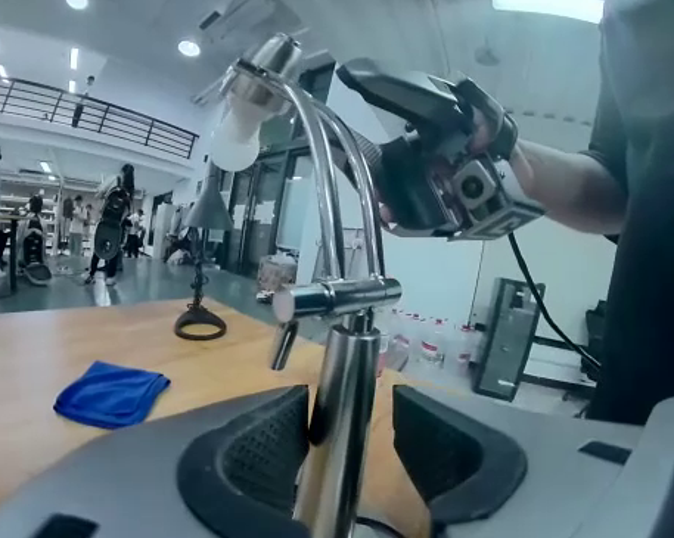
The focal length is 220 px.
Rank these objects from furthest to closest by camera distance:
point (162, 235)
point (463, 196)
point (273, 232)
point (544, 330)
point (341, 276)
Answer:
point (162, 235)
point (273, 232)
point (544, 330)
point (463, 196)
point (341, 276)

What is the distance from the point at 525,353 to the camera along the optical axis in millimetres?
1506

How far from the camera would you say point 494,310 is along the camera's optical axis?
1.666 m

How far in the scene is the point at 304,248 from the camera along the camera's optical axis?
3.153 m

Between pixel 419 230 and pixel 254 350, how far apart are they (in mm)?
495

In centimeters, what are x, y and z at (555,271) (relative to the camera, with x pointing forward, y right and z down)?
(180.7, 237.5, 0.3)

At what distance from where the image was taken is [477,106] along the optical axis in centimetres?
12.9

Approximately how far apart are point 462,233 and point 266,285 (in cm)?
338.6

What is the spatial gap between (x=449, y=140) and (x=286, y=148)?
171.65 inches

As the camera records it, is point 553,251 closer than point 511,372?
No

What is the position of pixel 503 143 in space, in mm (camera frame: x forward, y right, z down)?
(128, 121, -95)

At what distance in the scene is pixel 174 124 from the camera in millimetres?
4385

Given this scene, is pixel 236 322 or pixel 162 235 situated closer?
pixel 236 322

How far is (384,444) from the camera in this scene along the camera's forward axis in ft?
0.893

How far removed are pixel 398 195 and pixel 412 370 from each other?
92.46 inches

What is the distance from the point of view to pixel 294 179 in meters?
3.729

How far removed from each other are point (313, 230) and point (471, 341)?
2435 millimetres

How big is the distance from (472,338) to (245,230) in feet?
13.700

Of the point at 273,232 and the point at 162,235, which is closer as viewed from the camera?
the point at 273,232

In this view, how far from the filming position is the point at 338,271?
7.9 centimetres

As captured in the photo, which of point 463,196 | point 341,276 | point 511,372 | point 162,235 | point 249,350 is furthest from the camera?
point 162,235

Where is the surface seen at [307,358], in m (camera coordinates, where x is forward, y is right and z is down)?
(0.516, -0.074, 0.218)

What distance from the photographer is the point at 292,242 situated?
3669 millimetres
